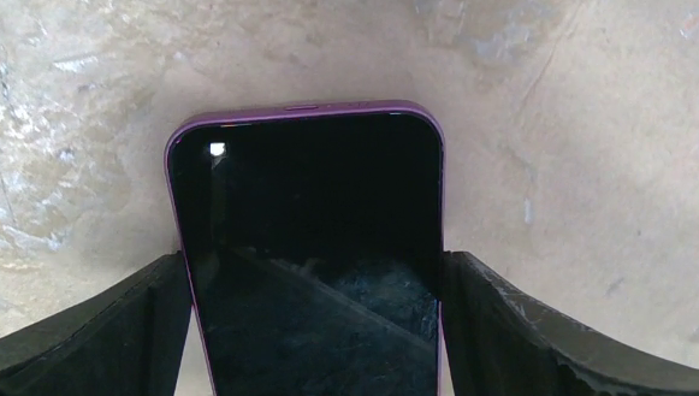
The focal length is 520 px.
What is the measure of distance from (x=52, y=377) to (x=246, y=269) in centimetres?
6.9

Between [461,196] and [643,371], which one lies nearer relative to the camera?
[643,371]

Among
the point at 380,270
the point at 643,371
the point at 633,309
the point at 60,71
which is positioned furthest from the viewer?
the point at 633,309

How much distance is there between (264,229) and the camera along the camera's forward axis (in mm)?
137

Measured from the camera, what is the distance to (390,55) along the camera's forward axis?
5.29 inches

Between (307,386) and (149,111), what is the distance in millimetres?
94

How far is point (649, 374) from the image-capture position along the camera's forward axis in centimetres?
6.3

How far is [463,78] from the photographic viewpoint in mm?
142

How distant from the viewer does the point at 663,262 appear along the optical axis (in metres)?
0.189

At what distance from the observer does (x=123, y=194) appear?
0.137 m

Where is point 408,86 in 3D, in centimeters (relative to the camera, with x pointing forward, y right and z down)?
(13.9, 1.6, -3.0)

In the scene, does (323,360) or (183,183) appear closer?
(183,183)

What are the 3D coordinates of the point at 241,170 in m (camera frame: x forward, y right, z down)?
(0.129, -0.027, -0.007)

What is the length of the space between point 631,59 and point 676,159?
0.043 meters

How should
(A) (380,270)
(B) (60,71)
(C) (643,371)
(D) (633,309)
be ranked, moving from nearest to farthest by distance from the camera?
(C) (643,371)
(B) (60,71)
(A) (380,270)
(D) (633,309)

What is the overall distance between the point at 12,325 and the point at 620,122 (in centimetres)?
19.1

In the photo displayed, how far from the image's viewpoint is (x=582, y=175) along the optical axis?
0.539ft

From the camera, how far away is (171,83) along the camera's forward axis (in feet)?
0.416

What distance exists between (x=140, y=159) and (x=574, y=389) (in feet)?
0.370

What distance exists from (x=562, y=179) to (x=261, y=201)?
95 mm

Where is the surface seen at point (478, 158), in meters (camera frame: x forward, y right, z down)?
(0.154, 0.038, -0.012)

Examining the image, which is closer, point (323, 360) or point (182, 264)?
point (182, 264)

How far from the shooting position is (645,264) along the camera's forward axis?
0.616 feet
